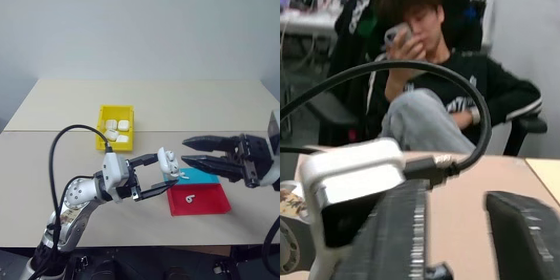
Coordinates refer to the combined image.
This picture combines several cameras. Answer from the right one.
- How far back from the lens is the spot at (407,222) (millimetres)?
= 73
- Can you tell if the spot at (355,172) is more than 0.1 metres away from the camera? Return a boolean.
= True
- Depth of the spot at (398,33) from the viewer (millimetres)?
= 1192
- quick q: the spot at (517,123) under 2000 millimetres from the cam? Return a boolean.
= True
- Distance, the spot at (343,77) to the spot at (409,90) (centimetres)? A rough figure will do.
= 75
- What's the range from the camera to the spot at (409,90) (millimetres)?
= 1030
